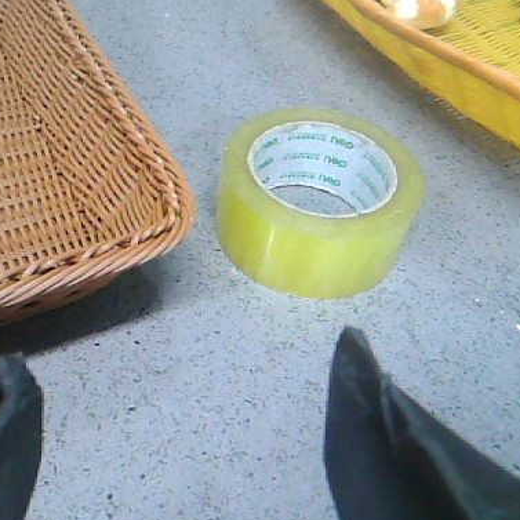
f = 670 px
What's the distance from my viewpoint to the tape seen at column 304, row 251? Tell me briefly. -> From the lens, the tape seen at column 304, row 251 is about 0.343 m away.
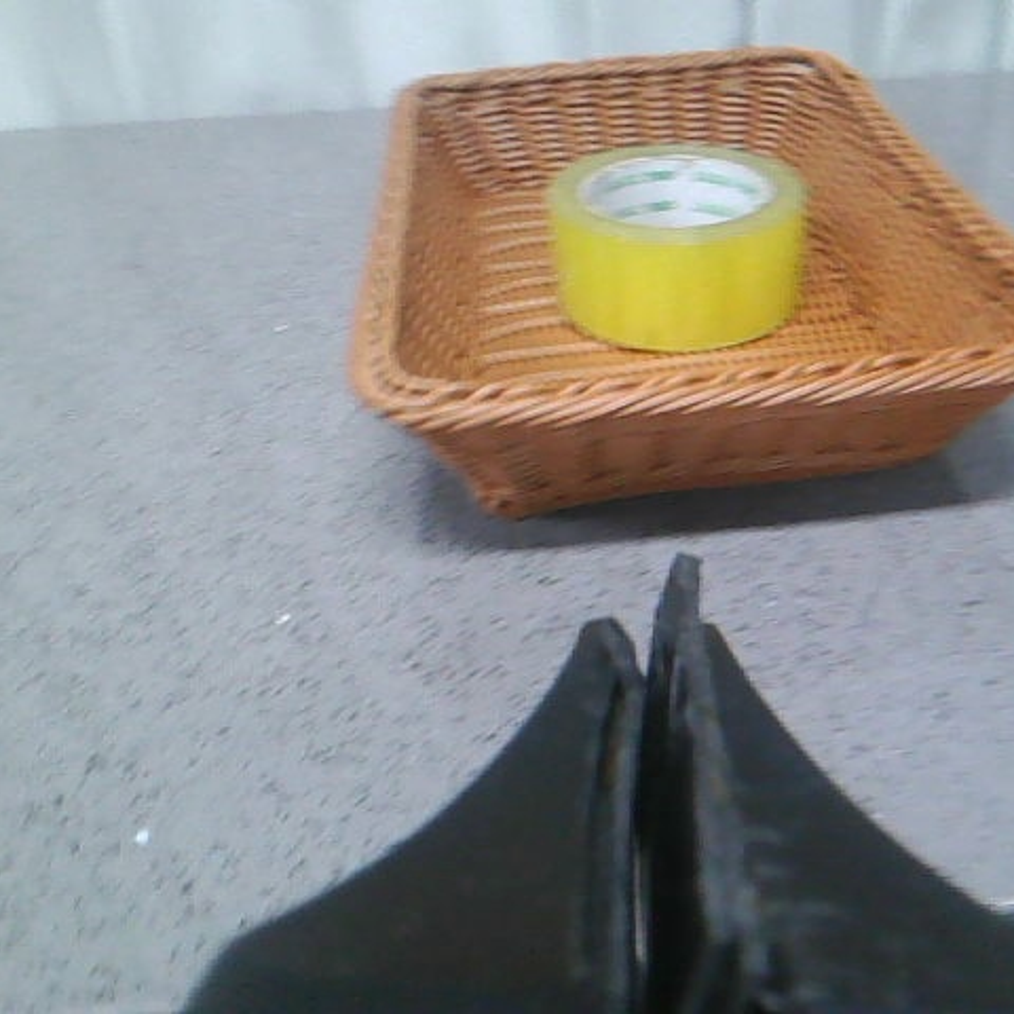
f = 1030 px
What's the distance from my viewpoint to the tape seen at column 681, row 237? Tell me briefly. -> From the lens, the tape seen at column 681, row 237 is about 0.401 m away.
